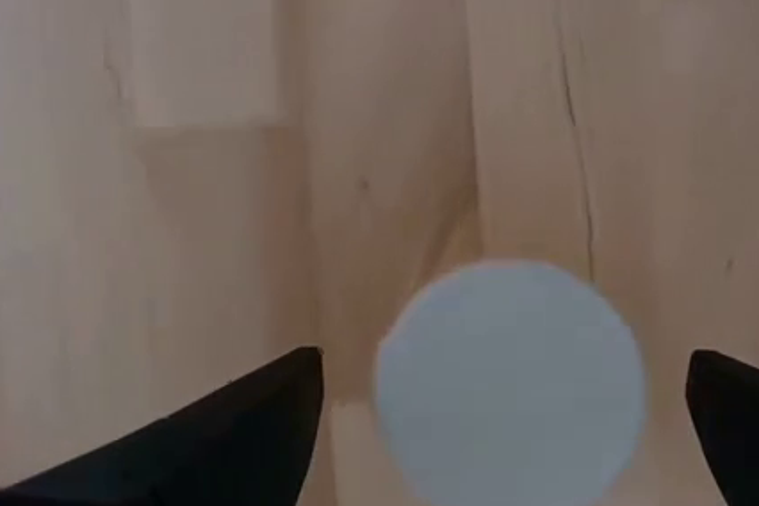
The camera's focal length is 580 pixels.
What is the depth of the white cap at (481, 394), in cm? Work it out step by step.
Real size ≈ 4.5 cm
Endpoints: (376, 394), (645, 394)
Size in the image = 645 - 376 = 269 px
Distance from the camera = focal length × real size / size in the image = 580 × 4.5 / 269 = 9.7 cm
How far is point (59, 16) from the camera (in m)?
0.156
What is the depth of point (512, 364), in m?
0.095
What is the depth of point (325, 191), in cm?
16.0
